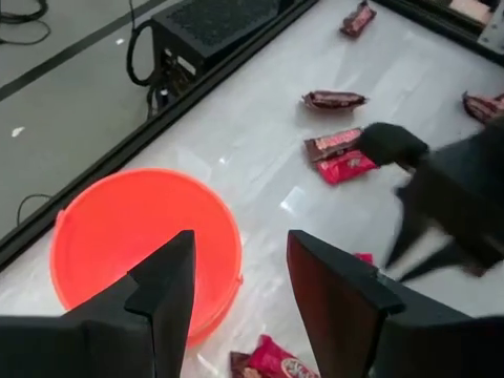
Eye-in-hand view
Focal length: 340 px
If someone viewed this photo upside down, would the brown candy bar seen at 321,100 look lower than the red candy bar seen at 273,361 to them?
yes
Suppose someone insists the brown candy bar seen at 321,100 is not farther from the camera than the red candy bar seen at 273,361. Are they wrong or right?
wrong
